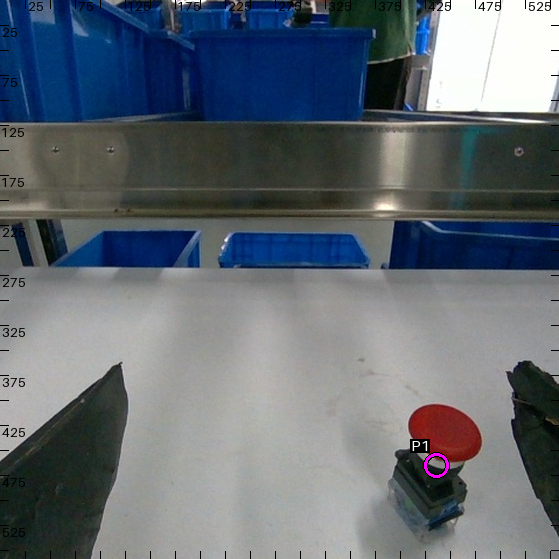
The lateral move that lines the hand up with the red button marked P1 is 7.8 cm right.
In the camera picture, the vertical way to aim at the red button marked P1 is down.
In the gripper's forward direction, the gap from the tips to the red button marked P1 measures 9.4 cm.
